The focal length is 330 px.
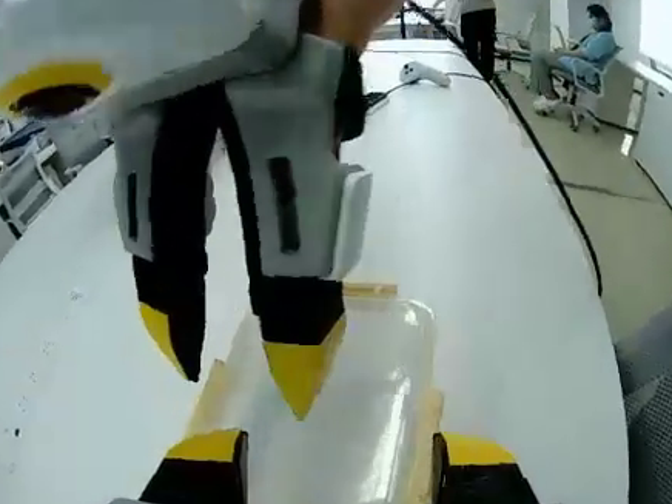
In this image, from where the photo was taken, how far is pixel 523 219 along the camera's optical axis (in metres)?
0.312

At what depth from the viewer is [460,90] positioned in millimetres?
651

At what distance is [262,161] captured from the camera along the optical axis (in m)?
0.087

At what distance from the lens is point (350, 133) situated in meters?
0.098

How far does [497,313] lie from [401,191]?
0.188 meters

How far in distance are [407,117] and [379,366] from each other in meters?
0.461

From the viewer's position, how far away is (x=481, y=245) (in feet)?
0.957

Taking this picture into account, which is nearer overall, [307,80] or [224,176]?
[307,80]

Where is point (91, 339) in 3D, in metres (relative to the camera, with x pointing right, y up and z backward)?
(-0.279, -0.091, -0.285)

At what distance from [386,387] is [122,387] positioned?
0.779 ft

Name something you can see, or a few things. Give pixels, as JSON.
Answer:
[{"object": "clear plastic food container", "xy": [346, 475]}, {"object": "white table", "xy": [56, 364]}, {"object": "black cable", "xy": [540, 150]}]

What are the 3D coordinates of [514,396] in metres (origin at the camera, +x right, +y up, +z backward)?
(0.124, -0.098, -0.186)

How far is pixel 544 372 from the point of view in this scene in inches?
7.56

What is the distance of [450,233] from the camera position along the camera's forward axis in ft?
1.017

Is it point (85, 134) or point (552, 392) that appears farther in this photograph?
point (85, 134)

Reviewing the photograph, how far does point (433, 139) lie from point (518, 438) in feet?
1.387

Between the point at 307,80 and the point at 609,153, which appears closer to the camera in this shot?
the point at 307,80

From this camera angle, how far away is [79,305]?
330 millimetres
